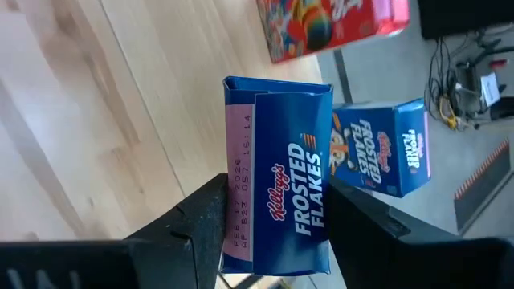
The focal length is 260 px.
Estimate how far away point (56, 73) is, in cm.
29.9
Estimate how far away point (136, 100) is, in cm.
34.4
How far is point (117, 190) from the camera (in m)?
0.340
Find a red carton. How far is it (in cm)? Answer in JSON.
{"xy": [309, 25], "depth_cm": 21.5}
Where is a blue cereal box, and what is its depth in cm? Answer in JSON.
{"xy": [277, 111], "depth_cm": 8.6}
